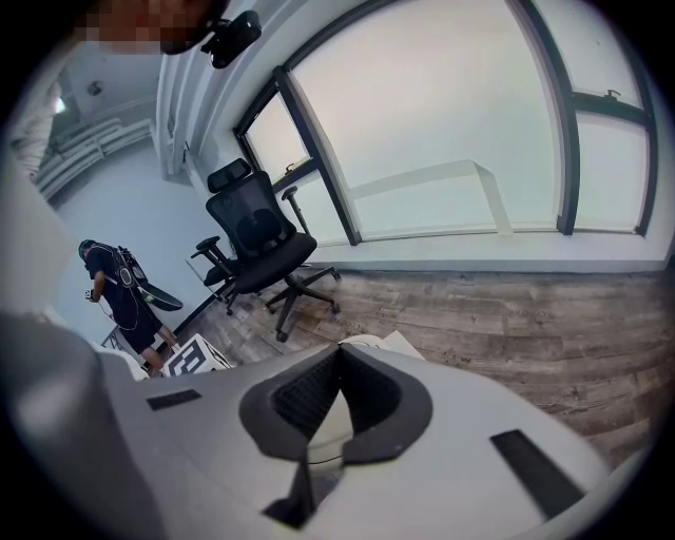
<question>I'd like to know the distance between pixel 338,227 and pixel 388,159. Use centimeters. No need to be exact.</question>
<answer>81 cm</answer>
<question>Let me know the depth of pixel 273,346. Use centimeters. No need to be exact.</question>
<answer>96 cm</answer>
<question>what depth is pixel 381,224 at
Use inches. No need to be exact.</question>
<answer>54 in</answer>
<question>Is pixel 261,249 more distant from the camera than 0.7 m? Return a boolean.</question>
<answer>True</answer>
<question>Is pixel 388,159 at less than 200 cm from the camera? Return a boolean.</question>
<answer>True</answer>
